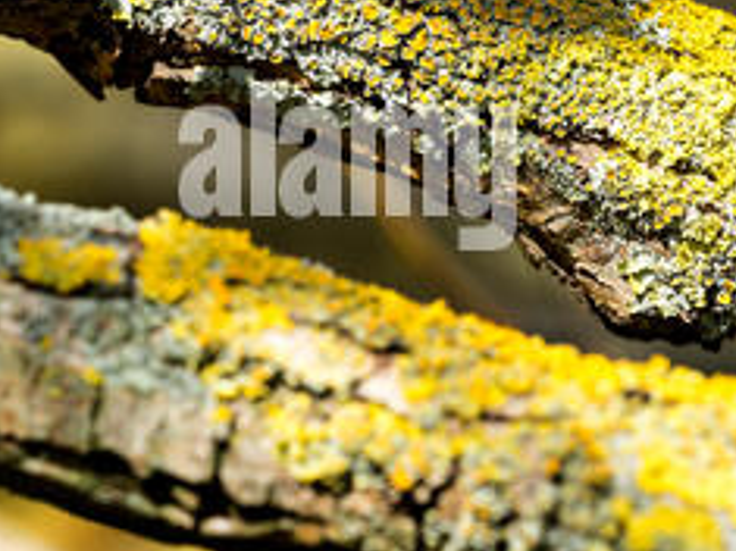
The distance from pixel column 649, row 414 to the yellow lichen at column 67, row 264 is 7.3 cm.
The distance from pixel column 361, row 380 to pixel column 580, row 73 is 6.8 cm.
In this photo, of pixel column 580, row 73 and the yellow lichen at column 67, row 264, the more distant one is pixel column 580, row 73.
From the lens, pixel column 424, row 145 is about 28.7 cm away.
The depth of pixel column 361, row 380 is 24.2 cm.
